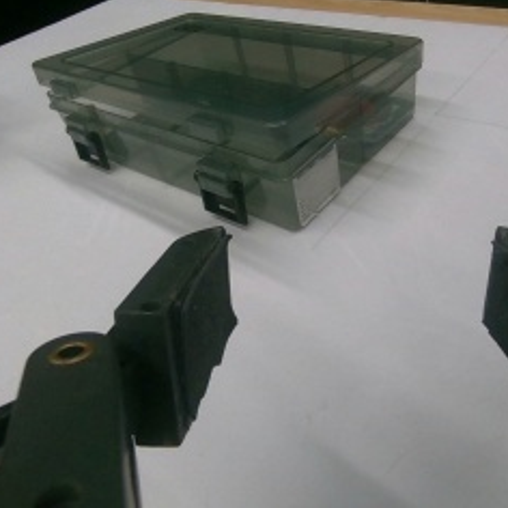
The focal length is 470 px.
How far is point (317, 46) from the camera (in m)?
0.303
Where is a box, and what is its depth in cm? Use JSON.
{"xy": [242, 106], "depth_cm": 20.5}
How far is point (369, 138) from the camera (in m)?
0.249
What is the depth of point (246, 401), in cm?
16.7
